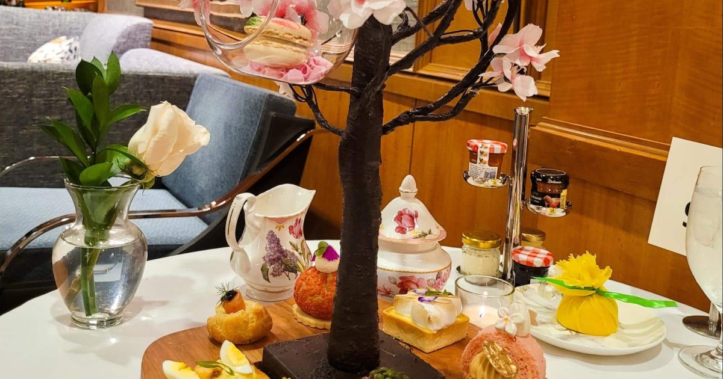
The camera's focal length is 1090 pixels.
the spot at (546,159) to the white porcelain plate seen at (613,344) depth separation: 412 millimeters
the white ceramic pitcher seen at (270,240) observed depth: 1087 millimeters
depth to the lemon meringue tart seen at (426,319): 964 millimeters
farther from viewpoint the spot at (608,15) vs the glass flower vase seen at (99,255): the spot at (608,15)
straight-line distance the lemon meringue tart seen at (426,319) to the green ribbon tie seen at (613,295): 179 millimeters
